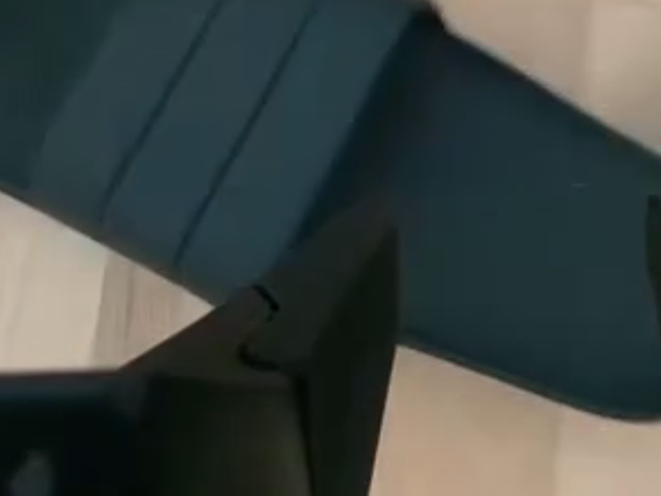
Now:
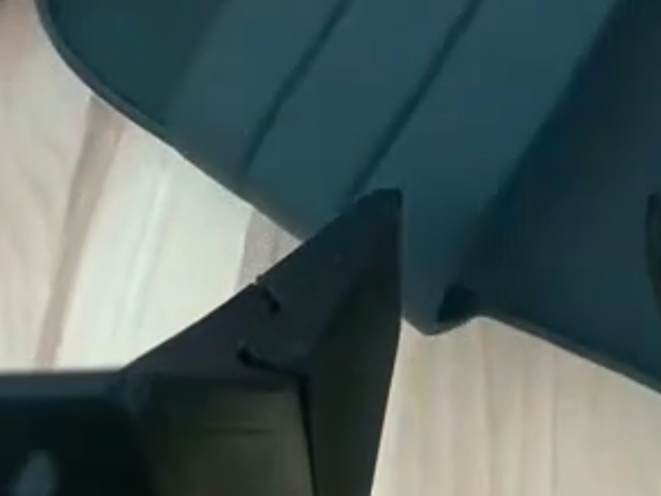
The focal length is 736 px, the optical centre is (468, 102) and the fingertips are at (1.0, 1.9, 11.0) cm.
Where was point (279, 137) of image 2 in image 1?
[131, 186]
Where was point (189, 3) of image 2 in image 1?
[38, 87]
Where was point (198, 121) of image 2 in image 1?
[57, 180]
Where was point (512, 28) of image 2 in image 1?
[311, 90]
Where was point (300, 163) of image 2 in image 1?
[151, 207]
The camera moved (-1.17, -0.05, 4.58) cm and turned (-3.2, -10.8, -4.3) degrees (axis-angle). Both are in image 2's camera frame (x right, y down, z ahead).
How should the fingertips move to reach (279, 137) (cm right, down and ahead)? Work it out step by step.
In image 1: (131, 186)
Lens distortion: small, but there's too little parallax to triangulate reliably
Depth by eye ≈ 14.8 cm
Right of the camera = (x − centre x) × depth / focal length = (279 − 468) × 14.8 / 736 = -3.8 cm
Down from the camera = (y − centre y) × depth / focal length = (137 − 102) × 14.8 / 736 = 0.7 cm
From the fingertips = (right, down, depth) − fingertips = (-3.8, 0.7, 14.8) − (1.0, 1.9, 11.0) = (-4.8, -1.2, 3.8) cm
Between the fingers? no
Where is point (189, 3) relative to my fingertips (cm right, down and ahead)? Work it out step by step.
In image 1: (38, 87)
Lens distortion: small, but there's too little parallax to triangulate reliably
Depth by eye ≈ 16.8 cm
Right of the camera = (x − centre x) × depth / focal length = (189 − 468) × 16.8 / 736 = -6.4 cm
Down from the camera = (y − centre y) × depth / focal length = (3 − 102) × 16.8 / 736 = -2.3 cm
From the fingertips = (right, down, depth) − fingertips = (-6.4, -2.3, 16.8) − (1.0, 1.9, 11.0) = (-7.4, -4.2, 5.8) cm
Between the fingers? no
